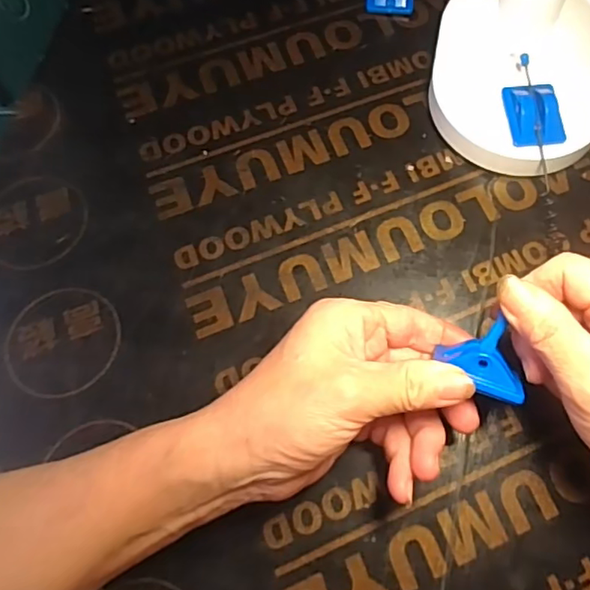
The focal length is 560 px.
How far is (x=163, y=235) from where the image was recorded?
0.359 m

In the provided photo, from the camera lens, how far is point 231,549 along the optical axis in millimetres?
303

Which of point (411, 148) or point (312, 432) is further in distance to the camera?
point (411, 148)

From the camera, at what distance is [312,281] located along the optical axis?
34.2 cm

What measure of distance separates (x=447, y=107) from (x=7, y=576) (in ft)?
1.076

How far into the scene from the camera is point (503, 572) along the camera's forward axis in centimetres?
28.5

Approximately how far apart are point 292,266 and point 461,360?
4.96 inches

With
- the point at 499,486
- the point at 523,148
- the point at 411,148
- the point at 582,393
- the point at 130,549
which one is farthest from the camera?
the point at 411,148

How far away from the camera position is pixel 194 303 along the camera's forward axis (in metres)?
0.343

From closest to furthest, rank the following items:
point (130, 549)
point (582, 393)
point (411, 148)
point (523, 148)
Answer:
point (582, 393) → point (130, 549) → point (523, 148) → point (411, 148)

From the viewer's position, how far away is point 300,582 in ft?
0.964

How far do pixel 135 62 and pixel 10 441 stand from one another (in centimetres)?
25.4

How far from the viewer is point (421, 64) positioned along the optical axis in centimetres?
38.6

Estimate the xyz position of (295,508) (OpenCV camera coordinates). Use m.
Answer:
(0.003, 0.109, 0.305)

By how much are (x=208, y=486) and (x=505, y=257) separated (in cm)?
21.2

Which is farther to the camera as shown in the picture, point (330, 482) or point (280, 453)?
point (330, 482)

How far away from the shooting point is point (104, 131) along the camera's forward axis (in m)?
0.390

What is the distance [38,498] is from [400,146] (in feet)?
0.908

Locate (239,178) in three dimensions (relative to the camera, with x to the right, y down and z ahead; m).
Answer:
(-0.034, -0.077, 0.369)

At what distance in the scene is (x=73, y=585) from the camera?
26.3cm

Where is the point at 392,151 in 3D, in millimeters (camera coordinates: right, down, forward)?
(66, -97, 365)

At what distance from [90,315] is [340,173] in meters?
0.174

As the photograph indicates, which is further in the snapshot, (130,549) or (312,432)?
(130,549)
